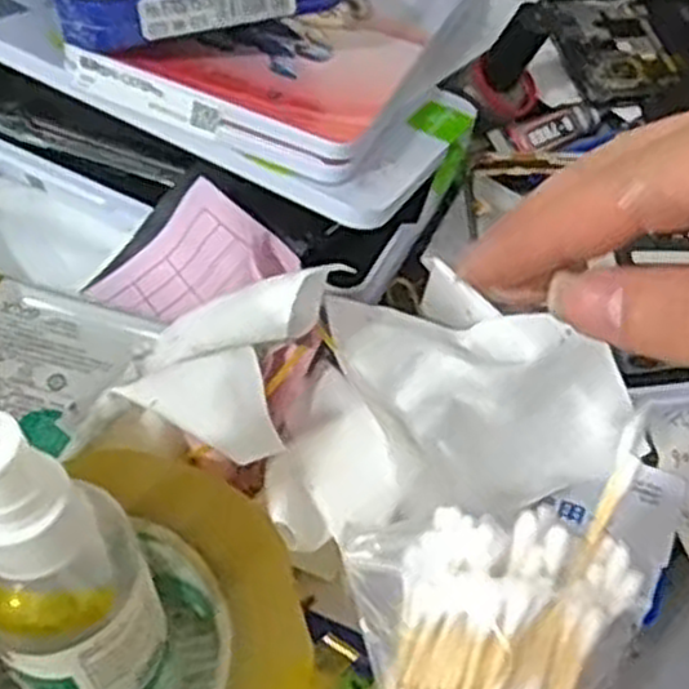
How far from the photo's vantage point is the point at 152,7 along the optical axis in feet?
0.988

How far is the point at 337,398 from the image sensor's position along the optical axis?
0.318 metres

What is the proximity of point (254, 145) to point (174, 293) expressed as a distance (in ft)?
0.228

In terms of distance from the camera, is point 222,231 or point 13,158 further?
point 13,158

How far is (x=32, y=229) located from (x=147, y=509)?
0.447 ft

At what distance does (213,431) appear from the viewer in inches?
11.28

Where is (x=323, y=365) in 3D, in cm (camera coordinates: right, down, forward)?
(-0.7, 0.7, 32.8)

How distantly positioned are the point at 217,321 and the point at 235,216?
0.174 feet

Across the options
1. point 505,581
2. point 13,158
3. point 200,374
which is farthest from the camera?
point 13,158

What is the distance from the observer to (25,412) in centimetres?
34.2

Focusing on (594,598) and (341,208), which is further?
(341,208)

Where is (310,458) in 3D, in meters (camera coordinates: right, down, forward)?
(-0.010, 0.035, 0.306)

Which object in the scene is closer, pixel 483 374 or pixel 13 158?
pixel 483 374

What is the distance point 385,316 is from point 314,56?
0.097 metres

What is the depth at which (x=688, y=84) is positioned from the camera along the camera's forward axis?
42.7 cm

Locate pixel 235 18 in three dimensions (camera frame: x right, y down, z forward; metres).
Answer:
(-0.035, -0.105, 0.311)

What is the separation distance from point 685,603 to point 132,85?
244mm

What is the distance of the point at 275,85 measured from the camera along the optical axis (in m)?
0.323

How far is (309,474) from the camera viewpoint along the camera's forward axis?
0.997ft

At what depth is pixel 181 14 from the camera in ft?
1.001

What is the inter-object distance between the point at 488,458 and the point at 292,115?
0.422ft

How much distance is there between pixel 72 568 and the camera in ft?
0.705

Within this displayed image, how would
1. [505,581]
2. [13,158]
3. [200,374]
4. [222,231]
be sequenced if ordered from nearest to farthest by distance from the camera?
[505,581], [200,374], [222,231], [13,158]
